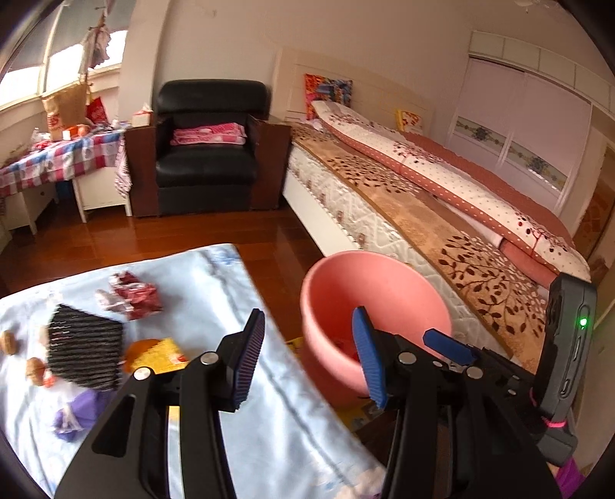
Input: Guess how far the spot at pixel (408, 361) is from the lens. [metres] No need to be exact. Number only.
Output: 0.07
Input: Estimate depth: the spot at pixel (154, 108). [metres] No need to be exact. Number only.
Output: 1.19
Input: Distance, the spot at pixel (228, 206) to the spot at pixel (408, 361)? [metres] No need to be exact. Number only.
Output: 1.37
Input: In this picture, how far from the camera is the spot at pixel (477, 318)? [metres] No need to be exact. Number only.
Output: 0.43
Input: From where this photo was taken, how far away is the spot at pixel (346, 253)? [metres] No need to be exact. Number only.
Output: 0.37
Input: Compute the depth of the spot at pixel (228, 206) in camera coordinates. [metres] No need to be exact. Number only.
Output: 1.31
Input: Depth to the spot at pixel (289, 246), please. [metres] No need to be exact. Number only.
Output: 1.23
